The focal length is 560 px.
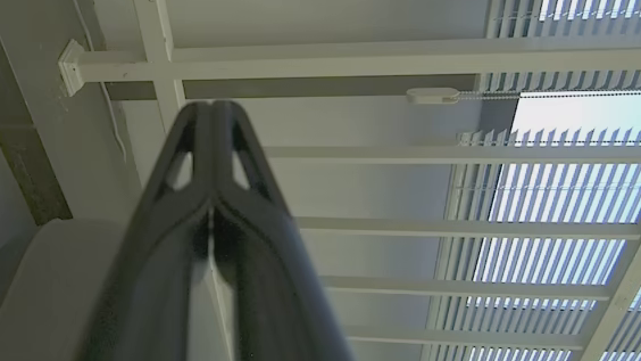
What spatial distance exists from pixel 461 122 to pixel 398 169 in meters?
0.154

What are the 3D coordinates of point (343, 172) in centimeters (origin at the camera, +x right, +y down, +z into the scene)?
(4.4, -1.8, 120.2)

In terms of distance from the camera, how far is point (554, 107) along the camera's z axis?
1.069m

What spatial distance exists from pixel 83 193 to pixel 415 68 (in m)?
0.571

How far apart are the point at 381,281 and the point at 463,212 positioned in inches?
9.49

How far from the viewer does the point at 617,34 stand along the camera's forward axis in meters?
0.919

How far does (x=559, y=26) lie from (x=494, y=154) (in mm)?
232

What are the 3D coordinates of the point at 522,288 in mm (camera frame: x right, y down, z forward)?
(411, 219, 1340)

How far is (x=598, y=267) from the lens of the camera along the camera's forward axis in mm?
1311

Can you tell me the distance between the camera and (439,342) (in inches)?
58.18

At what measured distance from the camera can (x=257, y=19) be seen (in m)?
1.031

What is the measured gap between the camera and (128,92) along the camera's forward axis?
105.6 cm

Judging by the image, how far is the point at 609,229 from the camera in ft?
3.860

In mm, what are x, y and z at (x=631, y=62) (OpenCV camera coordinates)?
(420, -167, 852)

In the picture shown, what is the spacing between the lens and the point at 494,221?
120.3 cm

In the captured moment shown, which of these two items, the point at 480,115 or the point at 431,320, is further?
the point at 431,320

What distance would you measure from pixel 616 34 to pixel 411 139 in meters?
0.393

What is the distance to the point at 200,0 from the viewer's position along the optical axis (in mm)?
994

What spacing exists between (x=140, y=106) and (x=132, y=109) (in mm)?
20
